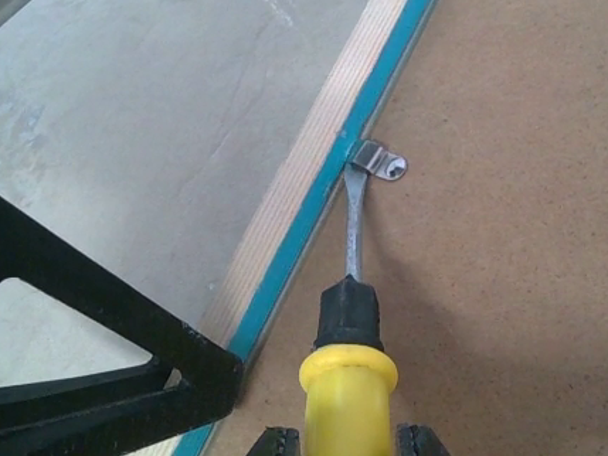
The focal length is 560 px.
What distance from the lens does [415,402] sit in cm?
12.2

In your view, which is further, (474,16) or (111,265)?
(111,265)

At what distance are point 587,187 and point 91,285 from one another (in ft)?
0.36

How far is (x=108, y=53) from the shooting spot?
0.995 feet

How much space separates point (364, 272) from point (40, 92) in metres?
0.26

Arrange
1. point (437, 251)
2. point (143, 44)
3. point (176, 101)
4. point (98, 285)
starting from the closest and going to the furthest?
point (98, 285) < point (437, 251) < point (176, 101) < point (143, 44)

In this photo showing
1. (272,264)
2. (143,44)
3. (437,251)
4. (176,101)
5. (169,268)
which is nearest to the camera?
(437,251)

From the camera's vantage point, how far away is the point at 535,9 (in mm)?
154

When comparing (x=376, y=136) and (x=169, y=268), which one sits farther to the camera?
(x=169, y=268)

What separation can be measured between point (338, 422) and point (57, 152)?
0.24m

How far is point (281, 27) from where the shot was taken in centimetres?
22.7

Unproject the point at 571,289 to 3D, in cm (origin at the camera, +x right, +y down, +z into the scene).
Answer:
(5.7, 1.3, 11.4)

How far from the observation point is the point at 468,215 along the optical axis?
0.14m

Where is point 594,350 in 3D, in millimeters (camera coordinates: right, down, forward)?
(58, 25, 106)

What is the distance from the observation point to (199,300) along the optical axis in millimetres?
182

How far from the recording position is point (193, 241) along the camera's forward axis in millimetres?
197

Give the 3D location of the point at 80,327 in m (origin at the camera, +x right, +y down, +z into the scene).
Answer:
(-0.084, 0.038, 0.212)

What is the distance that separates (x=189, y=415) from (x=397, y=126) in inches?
3.85

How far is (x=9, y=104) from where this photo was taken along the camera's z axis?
1.136ft

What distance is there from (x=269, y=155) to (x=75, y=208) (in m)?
0.11

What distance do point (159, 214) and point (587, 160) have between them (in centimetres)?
15.1

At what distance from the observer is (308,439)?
0.09 metres

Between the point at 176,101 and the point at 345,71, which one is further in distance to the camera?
the point at 176,101
